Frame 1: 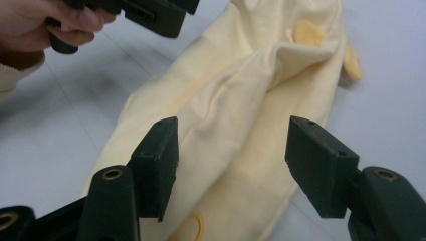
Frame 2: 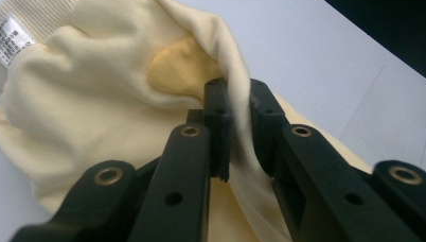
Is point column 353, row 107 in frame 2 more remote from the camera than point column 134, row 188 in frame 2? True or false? true
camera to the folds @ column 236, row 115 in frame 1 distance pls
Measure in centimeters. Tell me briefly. Roughly 15.7cm.
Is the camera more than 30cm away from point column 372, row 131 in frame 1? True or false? false
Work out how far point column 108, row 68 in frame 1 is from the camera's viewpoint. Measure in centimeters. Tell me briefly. Close to 28.5cm.
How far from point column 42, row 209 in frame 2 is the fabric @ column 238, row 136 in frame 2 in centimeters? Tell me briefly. Close to 12.2cm.
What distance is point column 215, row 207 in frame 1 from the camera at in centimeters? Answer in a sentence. Point column 215, row 207 in frame 1 sits about 15.5cm away.
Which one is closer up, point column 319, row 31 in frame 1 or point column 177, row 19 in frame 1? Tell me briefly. Going with point column 177, row 19 in frame 1.
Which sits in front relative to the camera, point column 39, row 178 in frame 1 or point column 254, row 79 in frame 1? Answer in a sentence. Point column 254, row 79 in frame 1 is in front.
